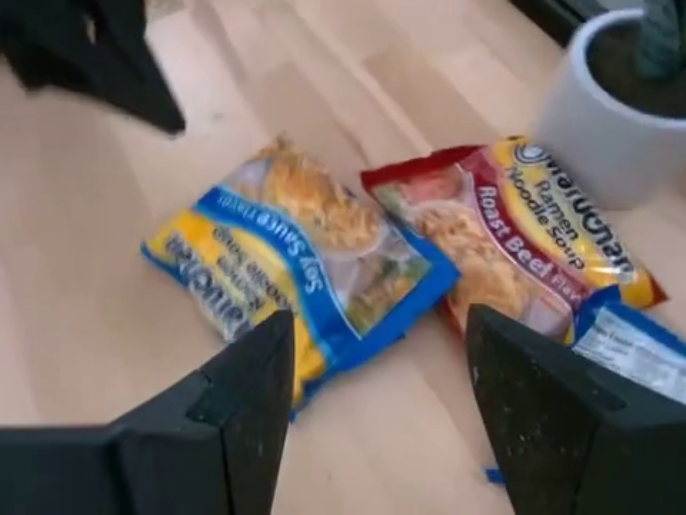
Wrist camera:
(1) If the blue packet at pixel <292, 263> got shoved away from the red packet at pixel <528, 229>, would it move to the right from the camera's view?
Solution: no
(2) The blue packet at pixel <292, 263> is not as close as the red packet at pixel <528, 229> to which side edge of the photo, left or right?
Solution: right
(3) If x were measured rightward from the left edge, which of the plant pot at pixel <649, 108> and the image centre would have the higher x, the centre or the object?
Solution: the object
